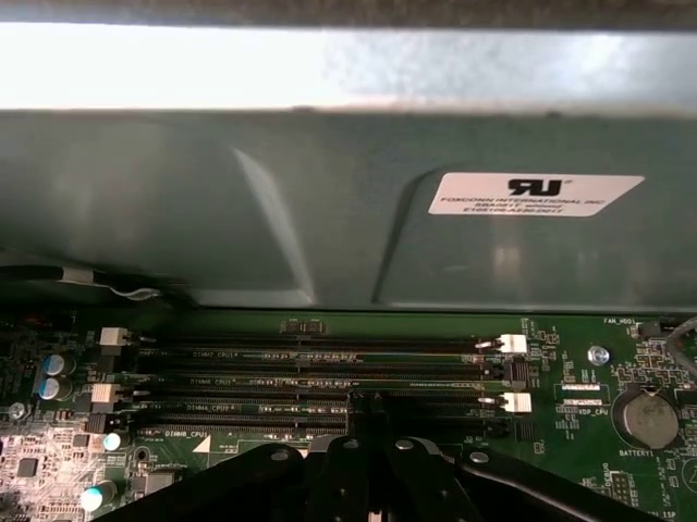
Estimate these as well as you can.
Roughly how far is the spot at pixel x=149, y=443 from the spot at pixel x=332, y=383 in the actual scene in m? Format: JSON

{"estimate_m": 0.075}

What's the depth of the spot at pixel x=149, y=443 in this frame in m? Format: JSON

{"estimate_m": 0.166}

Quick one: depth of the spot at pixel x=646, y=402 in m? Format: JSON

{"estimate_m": 0.163}

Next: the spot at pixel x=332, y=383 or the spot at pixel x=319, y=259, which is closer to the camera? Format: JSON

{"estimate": "spot at pixel x=319, y=259"}

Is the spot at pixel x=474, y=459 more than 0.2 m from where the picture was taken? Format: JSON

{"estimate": false}

